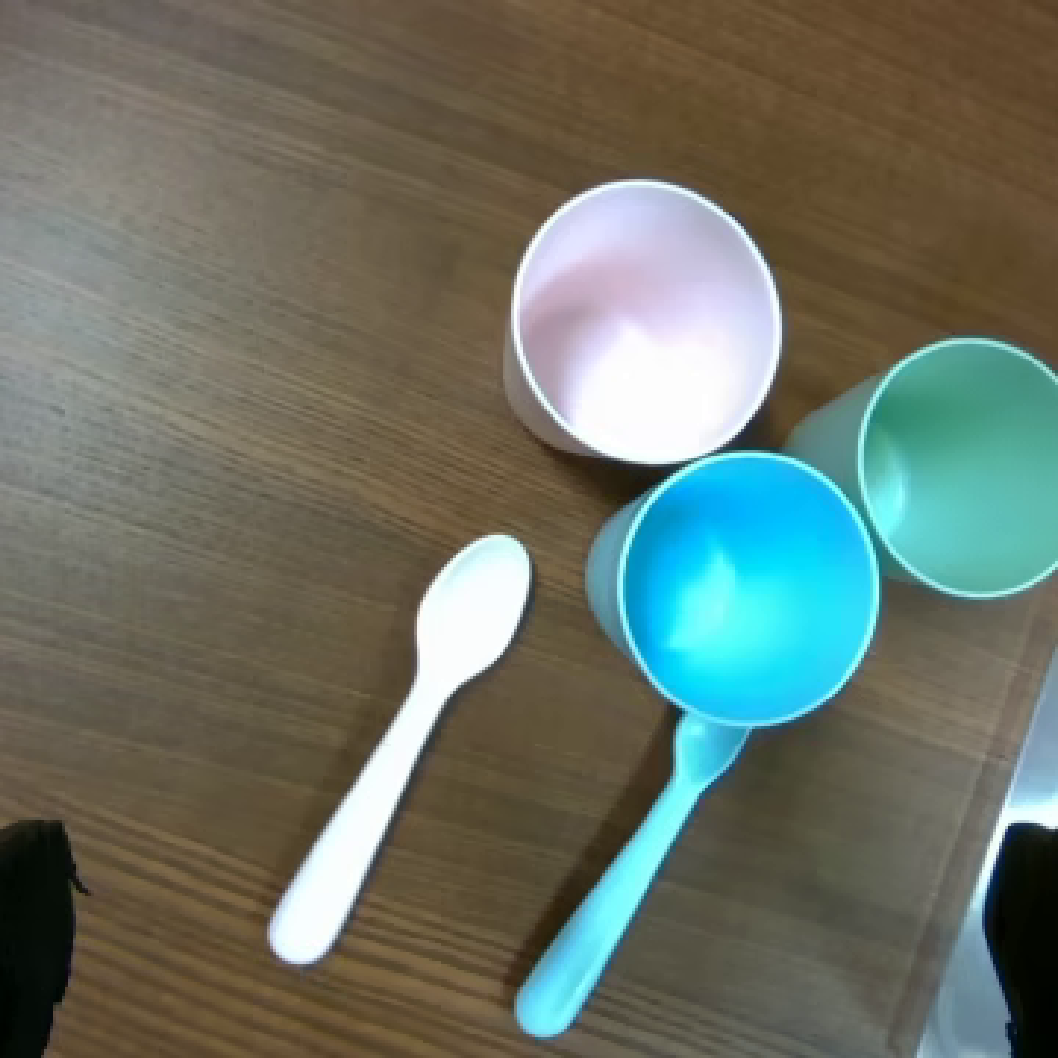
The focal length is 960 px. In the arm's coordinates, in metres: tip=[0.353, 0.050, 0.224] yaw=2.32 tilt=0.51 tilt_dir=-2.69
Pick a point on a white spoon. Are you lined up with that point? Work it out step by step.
White spoon: pixel (471, 606)
Where the gripper would land: (419, 652)
Offset right in the image ≈ 0.017 m
Offset up in the image ≈ 0.015 m
Image right, in the arm's axes = (cos(yaw), sin(yaw)) = (cos(2.32), sin(2.32)) = (-0.681, 0.732)
Image up, in the arm's axes = (-sin(yaw), cos(yaw)) = (-0.732, -0.681)
Move = offset right × image right + offset up × image up = 0.017 × (-0.681, 0.732) + 0.015 × (-0.732, -0.681) = (-0.023, 0.002) m
Goal = tip + move = (0.353, 0.050) + (-0.023, 0.002) = (0.330, 0.052) m
Length of the move = √((-0.023)² + 0.002²) = 0.023 m
Lined up (within 0.02 m)? 0.023 ≥ 0.02, so no
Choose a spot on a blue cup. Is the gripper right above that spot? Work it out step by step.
Blue cup: pixel (733, 574)
Where the gripper would land: (419, 652)
Offset right in the image ≈ 0.109 m
Offset up in the image ≈ 0.027 m
Image right, in the arm's axes = (cos(yaw), sin(yaw)) = (cos(2.32), sin(2.32)) = (-0.681, 0.732)
Image up, in the arm's axes = (-sin(yaw), cos(yaw)) = (-0.732, -0.681)
Move = offset right × image right + offset up × image up = 0.109 × (-0.681, 0.732) + 0.027 × (-0.732, -0.681) = (-0.094, 0.061) m
Goal = tip + move = (0.353, 0.050) + (-0.094, 0.061) = (0.259, 0.111) m
Length of the move = √((-0.094)² + 0.061²) = 0.112 m
Lined up (within 0.02 m)? 0.112 ≥ 0.02, so no
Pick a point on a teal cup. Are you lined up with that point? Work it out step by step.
Teal cup: pixel (956, 451)
Where the gripper would land: (419, 652)
Offset right in the image ≈ 0.185 m
Offset up in the image ≈ 0.071 m
Image right, in the arm's axes = (cos(yaw), sin(yaw)) = (cos(2.32), sin(2.32)) = (-0.681, 0.732)
Image up, in the arm's axes = (-sin(yaw), cos(yaw)) = (-0.732, -0.681)
Move = offset right × image right + offset up × image up = 0.185 × (-0.681, 0.732) + 0.071 × (-0.732, -0.681) = (-0.178, 0.087) m
Goal = tip + move = (0.353, 0.050) + (-0.178, 0.087) = (0.175, 0.137) m
Length of the move = √((-0.178)² + 0.087²) = 0.198 m
Lined up (within 0.02 m)? 0.198 ≥ 0.02, so no
